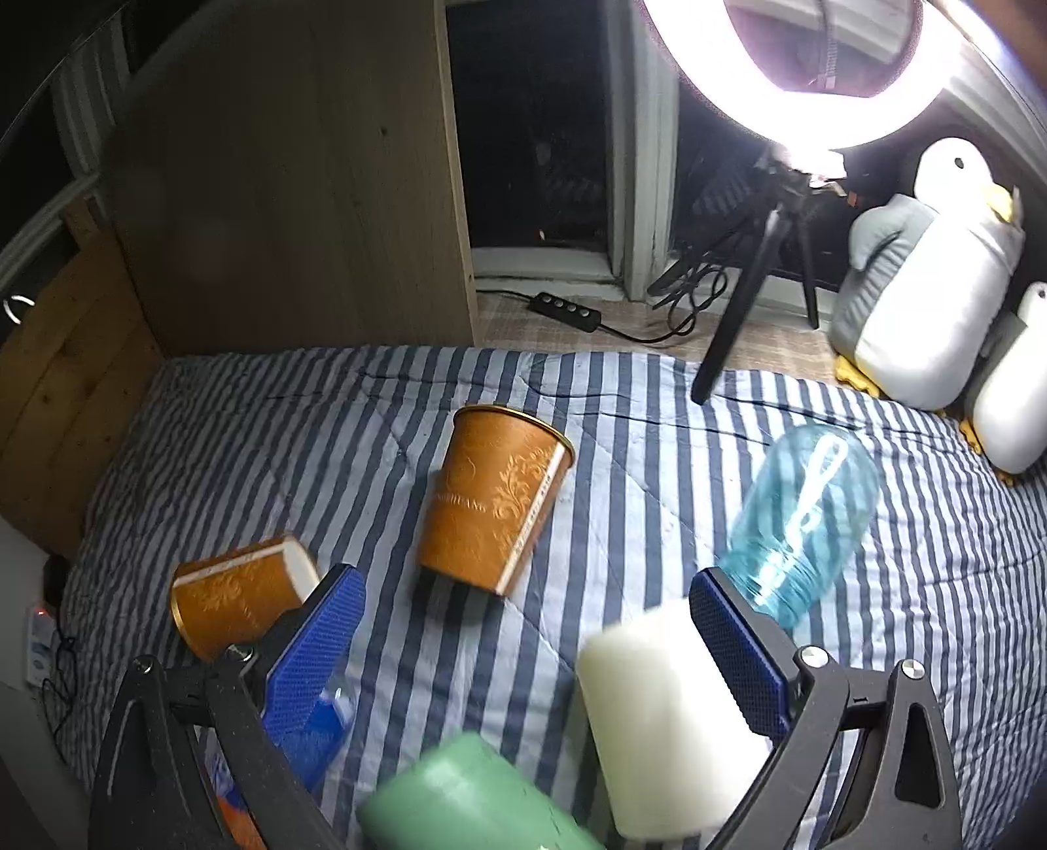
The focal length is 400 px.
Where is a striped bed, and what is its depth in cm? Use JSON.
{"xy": [654, 458], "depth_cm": 25.9}
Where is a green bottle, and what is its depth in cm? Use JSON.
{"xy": [471, 796], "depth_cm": 11.2}
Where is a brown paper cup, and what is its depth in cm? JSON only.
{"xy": [495, 499], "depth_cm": 19.2}
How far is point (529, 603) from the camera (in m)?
0.215
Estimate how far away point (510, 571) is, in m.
0.191
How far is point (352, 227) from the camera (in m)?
0.274
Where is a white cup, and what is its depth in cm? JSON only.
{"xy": [668, 713], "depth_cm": 12.0}
